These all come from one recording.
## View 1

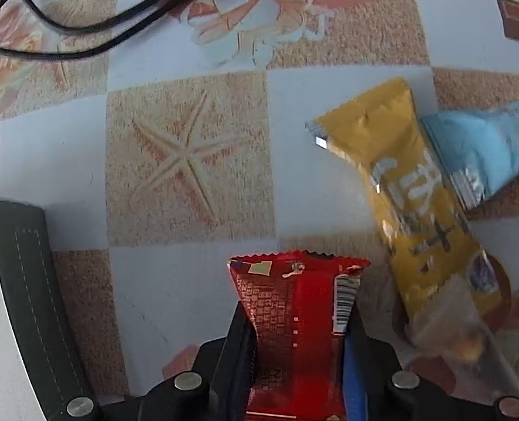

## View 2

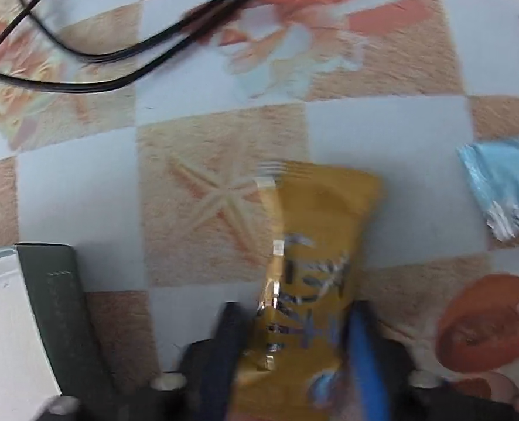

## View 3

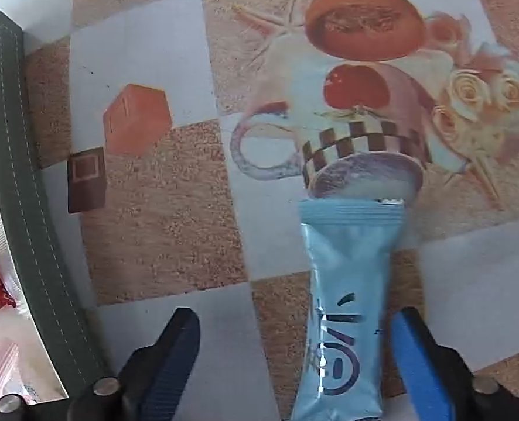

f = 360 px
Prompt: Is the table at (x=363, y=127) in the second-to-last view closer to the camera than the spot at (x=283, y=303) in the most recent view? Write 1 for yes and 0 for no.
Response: 1

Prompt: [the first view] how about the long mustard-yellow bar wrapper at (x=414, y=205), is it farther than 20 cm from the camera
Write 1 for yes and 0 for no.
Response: 0

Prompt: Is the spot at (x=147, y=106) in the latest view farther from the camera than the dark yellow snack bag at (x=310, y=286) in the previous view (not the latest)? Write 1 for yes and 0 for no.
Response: 1

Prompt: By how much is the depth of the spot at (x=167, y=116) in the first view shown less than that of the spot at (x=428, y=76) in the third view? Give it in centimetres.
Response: 4.0 cm

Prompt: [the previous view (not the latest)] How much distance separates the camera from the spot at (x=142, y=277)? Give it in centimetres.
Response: 13.2 cm

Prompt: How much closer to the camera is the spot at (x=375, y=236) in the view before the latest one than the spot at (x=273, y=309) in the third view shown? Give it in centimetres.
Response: 4.9 cm

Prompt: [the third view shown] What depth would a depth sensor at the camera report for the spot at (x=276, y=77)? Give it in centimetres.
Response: 17.8 cm

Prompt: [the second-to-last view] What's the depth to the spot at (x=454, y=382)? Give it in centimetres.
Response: 11.7 cm

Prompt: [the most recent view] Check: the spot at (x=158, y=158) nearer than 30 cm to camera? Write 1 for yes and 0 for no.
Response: 1

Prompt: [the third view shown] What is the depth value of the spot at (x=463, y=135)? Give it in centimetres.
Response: 17.1 cm

